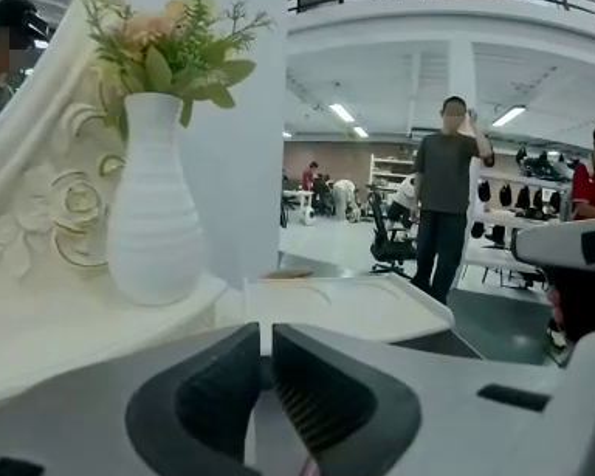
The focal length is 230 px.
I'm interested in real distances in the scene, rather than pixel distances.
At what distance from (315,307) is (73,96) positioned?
356 millimetres

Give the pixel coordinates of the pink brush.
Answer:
(304, 470)

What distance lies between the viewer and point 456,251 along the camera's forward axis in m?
1.588

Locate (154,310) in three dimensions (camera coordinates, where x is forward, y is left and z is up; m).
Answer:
(0.194, 0.133, -0.073)

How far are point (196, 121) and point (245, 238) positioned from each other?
30.3 centimetres

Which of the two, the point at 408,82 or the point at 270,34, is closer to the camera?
the point at 270,34

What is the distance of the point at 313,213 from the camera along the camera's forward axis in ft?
15.745

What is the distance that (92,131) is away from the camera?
6.89 inches

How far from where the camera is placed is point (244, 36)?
0.613 feet

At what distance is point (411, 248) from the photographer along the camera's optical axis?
2.771 metres

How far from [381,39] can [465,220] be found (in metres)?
1.850

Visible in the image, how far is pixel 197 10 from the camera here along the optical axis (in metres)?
0.136

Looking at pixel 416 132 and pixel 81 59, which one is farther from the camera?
pixel 416 132

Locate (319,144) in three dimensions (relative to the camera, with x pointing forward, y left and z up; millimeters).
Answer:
(4839, -526, 2004)

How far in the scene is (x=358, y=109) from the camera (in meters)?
4.056

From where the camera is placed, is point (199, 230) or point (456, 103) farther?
point (456, 103)

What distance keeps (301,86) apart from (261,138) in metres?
3.798

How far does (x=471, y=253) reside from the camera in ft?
7.418
